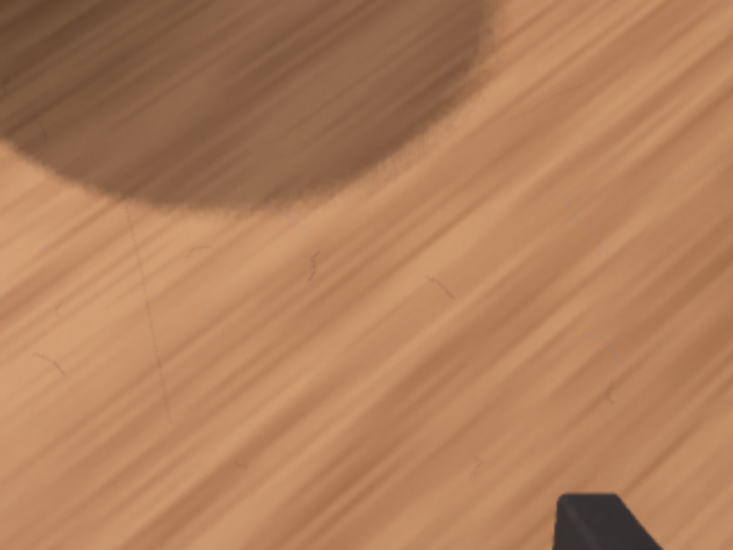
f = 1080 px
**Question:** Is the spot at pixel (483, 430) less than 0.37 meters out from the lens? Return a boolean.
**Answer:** true

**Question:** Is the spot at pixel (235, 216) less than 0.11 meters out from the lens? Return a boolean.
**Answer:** false

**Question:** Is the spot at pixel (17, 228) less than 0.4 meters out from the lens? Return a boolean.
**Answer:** true

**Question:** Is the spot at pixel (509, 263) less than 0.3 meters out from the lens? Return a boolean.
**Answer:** true

